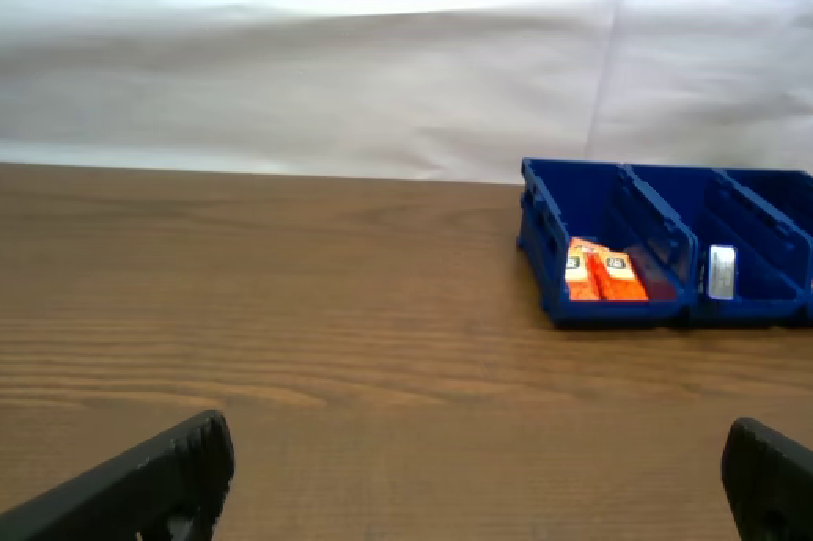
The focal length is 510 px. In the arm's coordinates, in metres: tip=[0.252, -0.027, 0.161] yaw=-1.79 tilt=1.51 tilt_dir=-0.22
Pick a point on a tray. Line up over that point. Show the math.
Tray: pixel (620, 310)
Spot straight below the gripper: below the picture
Error right in the picture ≈ 0.109 m
Error up in the picture ≈ 0.246 m
Picture right, in the arm's axes = (cos(yaw), sin(yaw)) = (cos(-1.79), sin(-1.79)) = (-0.217, -0.976)
Picture up, in the arm's axes = (-sin(yaw), cos(yaw)) = (0.976, -0.217)
Move = error right · picture right + error up · picture up = 0.109 · (-0.217, -0.976) + 0.246 · (0.976, -0.217) = (0.216, -0.160) m
Target = tip + move = (0.252, -0.027) + (0.216, -0.160) = (0.468, -0.187) m
Distance to move = √(0.216² + (-0.160)²) = 0.269 m
Lined up to begin with (within 0.02 m)? 0.269 ≥ 0.02, so no
